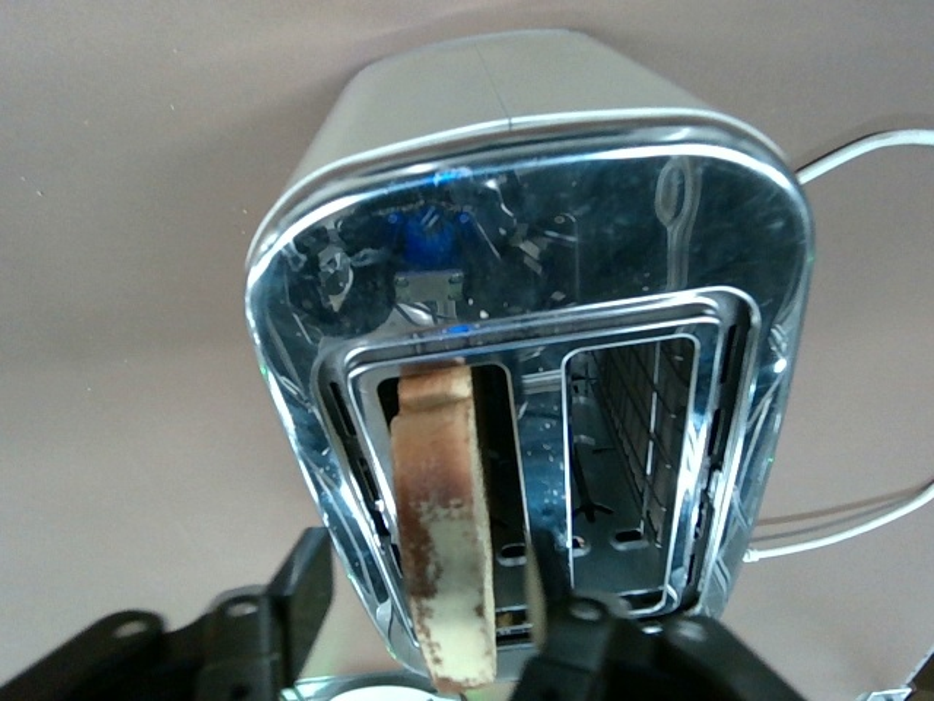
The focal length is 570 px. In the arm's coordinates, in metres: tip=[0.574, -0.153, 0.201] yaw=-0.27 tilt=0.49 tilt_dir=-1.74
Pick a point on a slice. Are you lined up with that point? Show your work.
Slice: at (432, 605)
Going straight down, the gripper lands at: (433, 558)
Gap right in the image ≈ -0.001 m
Gap up in the image ≈ -0.003 m
Image right, in the arm's axes = (cos(yaw), sin(yaw)) = (cos(-0.27), sin(-0.27)) = (0.964, -0.267)
Image up, in the arm's axes = (-sin(yaw), cos(yaw)) = (0.267, 0.964)
Move = gap right × image right + gap up × image up = -0.001 × (0.964, -0.267) + (-0.003) × (0.267, 0.964) = (-0.002, -0.003) m
New position = tip + move = (0.574, -0.153) + (-0.002, -0.003) = (0.572, -0.156) m
Length of the move = √((-0.002)² + (-0.003)²) = 0.004 m
Lined up (within 0.02 m)? 0.004 < 0.02, so yes
